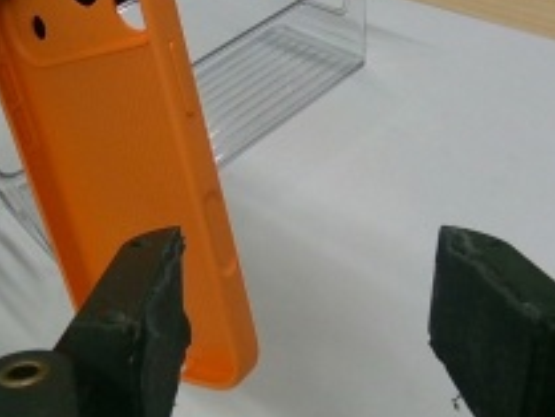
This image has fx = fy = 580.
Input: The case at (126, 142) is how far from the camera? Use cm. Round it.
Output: About 17 cm
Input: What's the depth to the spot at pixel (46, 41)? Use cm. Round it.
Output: About 18 cm
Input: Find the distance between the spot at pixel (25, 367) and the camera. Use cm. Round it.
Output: About 7 cm
